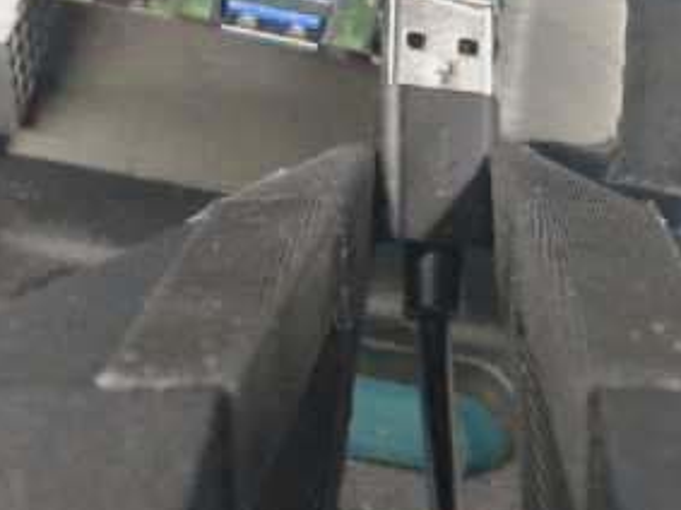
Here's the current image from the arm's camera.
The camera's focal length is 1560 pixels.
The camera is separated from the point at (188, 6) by 18.3 centimeters.
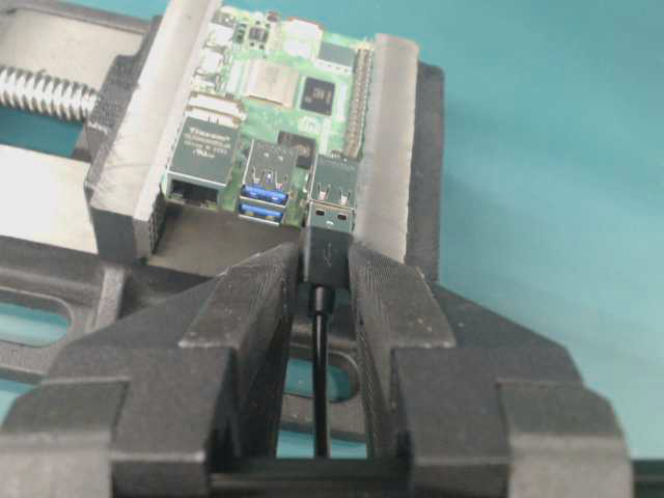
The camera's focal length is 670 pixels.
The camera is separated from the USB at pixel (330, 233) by 17.9 centimeters.
